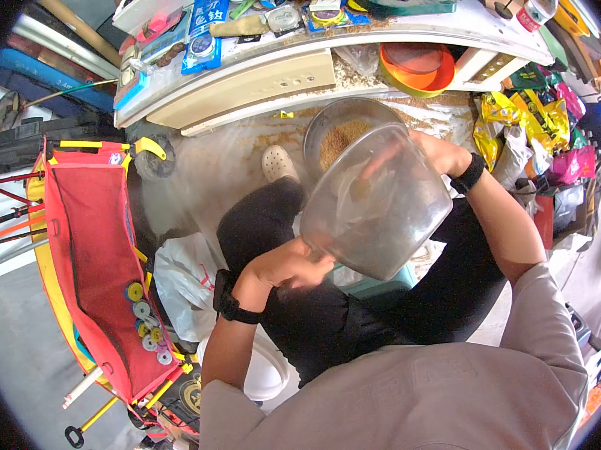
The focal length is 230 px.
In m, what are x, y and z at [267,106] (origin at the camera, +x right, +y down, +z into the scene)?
(-0.117, -0.408, 0.712)

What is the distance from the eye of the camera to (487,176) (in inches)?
8.82

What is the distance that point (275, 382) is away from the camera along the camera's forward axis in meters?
0.677

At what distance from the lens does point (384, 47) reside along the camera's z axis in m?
0.515

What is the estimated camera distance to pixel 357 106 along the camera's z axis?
25.00 inches

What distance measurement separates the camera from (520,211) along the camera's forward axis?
212mm

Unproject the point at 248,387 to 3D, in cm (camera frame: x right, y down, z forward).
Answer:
(-17.2, 53.0, 59.9)

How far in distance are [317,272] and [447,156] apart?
229mm

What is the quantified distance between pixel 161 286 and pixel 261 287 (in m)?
0.748

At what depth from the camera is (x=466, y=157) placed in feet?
0.756

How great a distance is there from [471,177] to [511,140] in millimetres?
631

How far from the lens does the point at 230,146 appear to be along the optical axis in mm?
825

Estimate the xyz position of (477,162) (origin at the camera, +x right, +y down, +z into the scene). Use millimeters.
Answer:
(231, -81, 226)

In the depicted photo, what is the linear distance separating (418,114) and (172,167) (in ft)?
3.376

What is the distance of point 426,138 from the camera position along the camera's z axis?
0.801 ft

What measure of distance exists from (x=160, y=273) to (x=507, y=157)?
137.3 cm

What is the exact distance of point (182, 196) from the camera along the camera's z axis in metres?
0.890

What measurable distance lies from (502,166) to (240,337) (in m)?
0.949
